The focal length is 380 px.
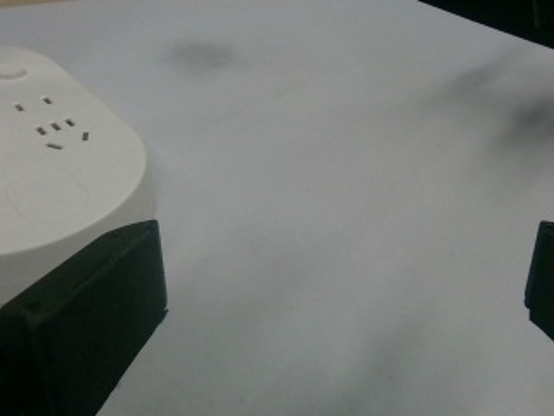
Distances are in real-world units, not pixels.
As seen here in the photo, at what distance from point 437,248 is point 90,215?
0.535 ft

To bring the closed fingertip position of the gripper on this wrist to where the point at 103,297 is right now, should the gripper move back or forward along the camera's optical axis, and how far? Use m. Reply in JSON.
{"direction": "back", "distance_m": 0.040}

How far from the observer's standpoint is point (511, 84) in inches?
14.27

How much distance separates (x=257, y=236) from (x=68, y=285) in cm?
12.4

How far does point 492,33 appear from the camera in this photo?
48.0cm

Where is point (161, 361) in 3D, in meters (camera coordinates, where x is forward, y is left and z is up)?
(0.141, 0.042, -0.056)

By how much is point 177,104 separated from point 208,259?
0.138 metres

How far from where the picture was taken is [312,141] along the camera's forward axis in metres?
0.252

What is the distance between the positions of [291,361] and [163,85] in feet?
0.737

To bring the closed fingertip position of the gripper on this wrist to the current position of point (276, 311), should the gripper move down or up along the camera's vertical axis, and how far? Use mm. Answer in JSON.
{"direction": "down", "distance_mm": 37}

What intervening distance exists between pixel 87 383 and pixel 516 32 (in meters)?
0.653

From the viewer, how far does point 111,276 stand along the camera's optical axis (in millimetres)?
73

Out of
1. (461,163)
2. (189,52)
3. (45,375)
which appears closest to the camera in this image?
(45,375)

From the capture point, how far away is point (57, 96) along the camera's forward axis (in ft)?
0.677

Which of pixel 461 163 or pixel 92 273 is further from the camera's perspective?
pixel 461 163

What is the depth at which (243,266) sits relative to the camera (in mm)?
175

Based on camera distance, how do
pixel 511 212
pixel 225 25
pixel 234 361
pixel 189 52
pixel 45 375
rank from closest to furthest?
pixel 45 375
pixel 234 361
pixel 511 212
pixel 189 52
pixel 225 25

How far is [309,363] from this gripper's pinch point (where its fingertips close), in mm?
63

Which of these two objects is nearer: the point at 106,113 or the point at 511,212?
the point at 106,113

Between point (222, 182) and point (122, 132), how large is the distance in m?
0.056

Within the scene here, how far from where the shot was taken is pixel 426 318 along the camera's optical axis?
0.533ft

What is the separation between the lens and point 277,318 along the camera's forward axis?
0.516ft

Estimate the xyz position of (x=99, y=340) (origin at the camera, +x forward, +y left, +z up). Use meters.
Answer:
(0.071, 0.032, -0.024)

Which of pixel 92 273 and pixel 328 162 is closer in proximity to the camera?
pixel 92 273

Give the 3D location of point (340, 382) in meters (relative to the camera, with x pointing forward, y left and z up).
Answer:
(0.140, -0.024, -0.066)

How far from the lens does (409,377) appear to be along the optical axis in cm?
14.3

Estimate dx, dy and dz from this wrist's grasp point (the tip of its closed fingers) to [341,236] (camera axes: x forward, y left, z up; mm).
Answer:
(82, -14, -8)
